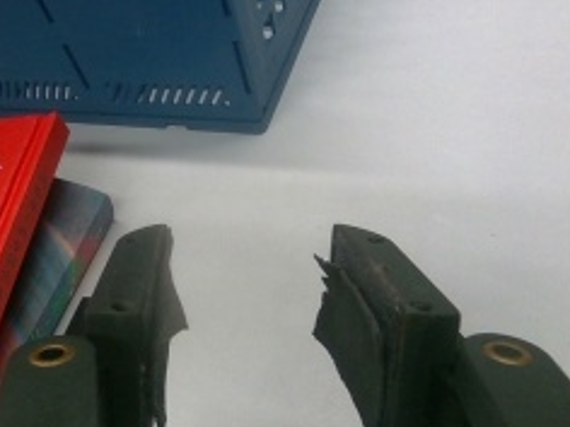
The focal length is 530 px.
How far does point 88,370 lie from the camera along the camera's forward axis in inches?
2.47

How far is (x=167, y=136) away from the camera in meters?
0.24

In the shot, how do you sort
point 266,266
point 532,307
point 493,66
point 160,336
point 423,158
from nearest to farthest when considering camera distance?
point 160,336, point 532,307, point 266,266, point 423,158, point 493,66

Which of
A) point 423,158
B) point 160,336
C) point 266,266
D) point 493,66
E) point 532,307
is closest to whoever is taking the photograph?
point 160,336

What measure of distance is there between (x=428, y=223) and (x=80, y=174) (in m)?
0.15

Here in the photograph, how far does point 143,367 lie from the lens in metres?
0.07

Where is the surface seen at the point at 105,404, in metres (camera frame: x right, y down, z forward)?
(-0.025, 0.027, 0.069)

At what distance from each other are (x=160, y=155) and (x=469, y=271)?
0.451 ft

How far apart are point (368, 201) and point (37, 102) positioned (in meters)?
0.18

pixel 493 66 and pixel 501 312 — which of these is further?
pixel 493 66

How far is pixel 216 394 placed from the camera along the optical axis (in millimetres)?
165

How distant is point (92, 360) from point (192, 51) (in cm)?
16.7

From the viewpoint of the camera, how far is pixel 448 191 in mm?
202

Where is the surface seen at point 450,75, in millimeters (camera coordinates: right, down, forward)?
(69, -58, 239)

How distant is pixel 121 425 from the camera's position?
0.07 meters

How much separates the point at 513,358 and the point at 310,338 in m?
0.10

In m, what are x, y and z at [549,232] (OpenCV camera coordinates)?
(0.085, 0.007, 0.186)

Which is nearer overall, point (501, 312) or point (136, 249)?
point (136, 249)

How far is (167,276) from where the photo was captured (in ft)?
0.31

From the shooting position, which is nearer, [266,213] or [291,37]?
[266,213]

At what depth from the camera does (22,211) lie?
17.3 centimetres

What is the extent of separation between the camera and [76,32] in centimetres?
21.5

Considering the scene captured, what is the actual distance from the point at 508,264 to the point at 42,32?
20.6cm
